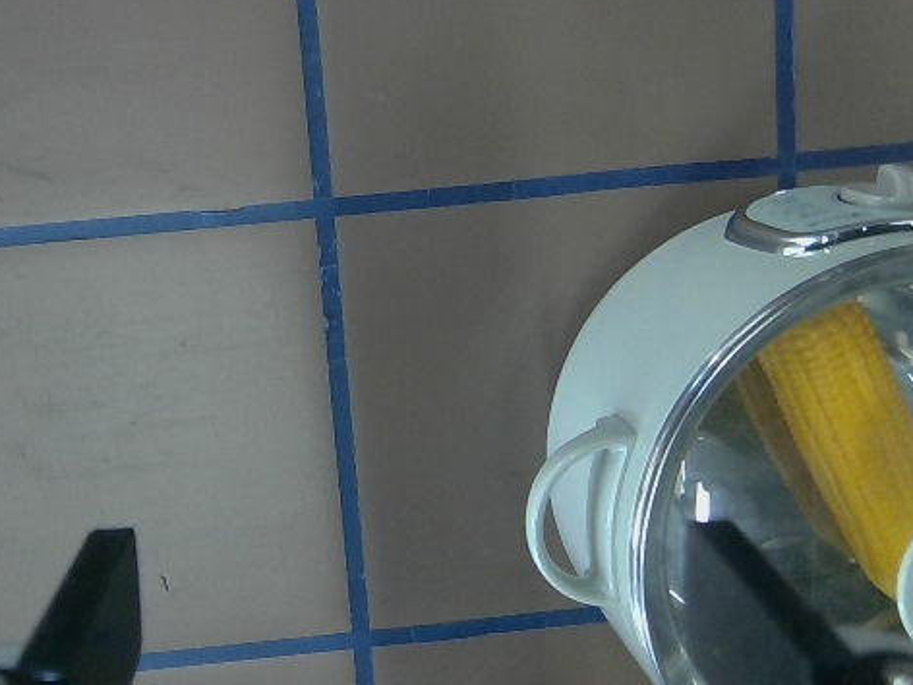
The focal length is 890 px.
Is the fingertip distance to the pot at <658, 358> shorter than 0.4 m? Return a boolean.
true
